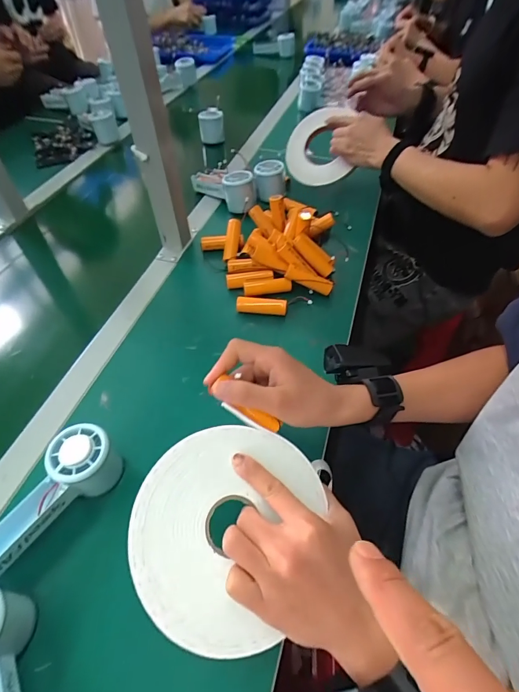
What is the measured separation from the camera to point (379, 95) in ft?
2.476

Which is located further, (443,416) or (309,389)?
(443,416)

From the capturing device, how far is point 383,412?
13.27 inches

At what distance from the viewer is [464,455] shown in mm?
367

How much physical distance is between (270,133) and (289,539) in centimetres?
102.5

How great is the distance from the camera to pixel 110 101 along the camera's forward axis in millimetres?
919

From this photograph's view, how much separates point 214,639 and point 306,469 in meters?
0.134

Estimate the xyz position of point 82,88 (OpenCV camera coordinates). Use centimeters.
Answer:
(-46.5, -67.5, 95.7)

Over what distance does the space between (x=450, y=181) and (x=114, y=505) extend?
631 millimetres

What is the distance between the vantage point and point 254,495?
0.965ft

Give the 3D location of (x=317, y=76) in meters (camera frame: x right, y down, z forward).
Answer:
(0.168, -0.774, 1.049)

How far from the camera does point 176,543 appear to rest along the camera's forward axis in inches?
10.92

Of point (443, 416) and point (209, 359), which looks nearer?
point (443, 416)

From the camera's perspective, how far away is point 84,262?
1639 mm

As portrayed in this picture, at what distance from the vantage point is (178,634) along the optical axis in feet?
0.821

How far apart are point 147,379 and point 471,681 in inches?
16.26

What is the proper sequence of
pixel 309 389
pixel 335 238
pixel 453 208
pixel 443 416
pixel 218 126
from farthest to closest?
1. pixel 218 126
2. pixel 335 238
3. pixel 453 208
4. pixel 443 416
5. pixel 309 389

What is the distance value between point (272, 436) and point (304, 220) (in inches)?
15.03

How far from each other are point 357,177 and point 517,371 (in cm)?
50.9

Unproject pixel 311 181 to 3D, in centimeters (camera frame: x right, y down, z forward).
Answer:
(10.1, -31.6, 70.1)

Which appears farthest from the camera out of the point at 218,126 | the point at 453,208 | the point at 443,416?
the point at 218,126

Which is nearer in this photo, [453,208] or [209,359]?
[209,359]

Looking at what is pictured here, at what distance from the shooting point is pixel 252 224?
2.056ft
